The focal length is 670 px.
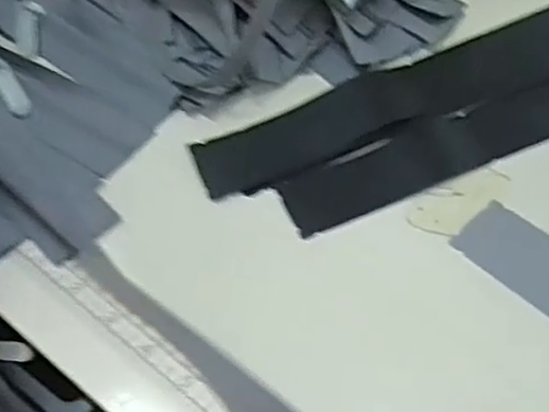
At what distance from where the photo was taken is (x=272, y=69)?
0.404 m

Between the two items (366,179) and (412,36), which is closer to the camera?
(366,179)

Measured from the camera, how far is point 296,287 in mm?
327

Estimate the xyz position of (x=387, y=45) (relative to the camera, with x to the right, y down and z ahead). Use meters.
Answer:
(0.066, -0.091, 0.405)

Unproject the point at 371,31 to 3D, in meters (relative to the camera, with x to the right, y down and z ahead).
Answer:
(0.057, -0.097, 0.403)

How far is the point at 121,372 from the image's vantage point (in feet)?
1.029

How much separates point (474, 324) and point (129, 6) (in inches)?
10.74

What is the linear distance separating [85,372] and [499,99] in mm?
263

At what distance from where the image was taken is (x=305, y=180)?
363mm

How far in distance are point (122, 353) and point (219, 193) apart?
9.8 cm

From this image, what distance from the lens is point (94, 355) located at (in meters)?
0.318

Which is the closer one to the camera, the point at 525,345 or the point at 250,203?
the point at 525,345

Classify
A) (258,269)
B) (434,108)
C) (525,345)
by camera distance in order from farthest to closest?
(434,108) → (258,269) → (525,345)

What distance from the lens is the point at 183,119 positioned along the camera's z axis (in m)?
0.395

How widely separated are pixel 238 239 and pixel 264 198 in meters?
0.028

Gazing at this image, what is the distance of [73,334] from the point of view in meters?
0.324

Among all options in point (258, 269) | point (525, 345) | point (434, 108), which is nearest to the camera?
point (525, 345)

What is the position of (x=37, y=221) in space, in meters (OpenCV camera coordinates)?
(-0.118, 0.010, 0.360)

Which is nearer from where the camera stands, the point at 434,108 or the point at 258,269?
the point at 258,269

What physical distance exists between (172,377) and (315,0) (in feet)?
0.763

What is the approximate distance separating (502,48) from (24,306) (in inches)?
11.69

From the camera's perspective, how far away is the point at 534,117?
0.373m

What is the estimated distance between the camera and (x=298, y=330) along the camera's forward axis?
31.8 cm
